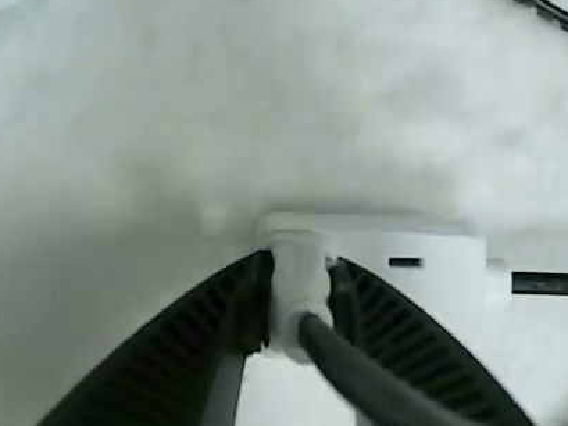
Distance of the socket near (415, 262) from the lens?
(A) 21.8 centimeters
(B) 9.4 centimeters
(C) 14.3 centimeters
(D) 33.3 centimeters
C
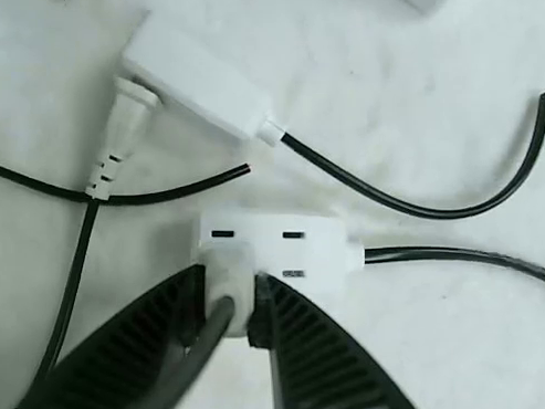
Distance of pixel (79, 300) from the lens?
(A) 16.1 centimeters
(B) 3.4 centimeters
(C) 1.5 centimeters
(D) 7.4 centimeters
A
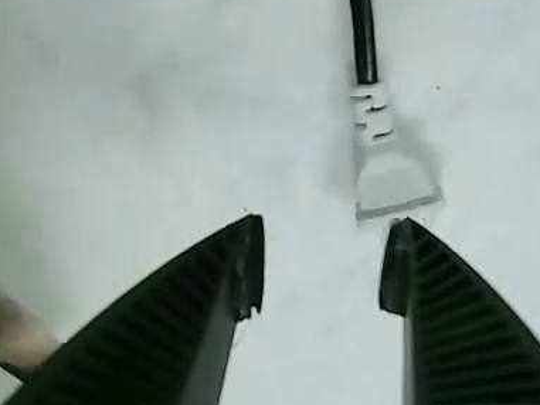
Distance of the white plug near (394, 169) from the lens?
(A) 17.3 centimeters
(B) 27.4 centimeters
A
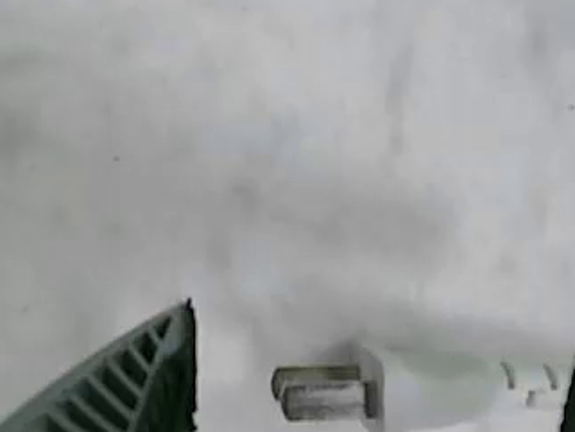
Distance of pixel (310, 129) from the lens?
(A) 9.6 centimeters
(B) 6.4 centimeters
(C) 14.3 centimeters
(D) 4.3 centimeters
C
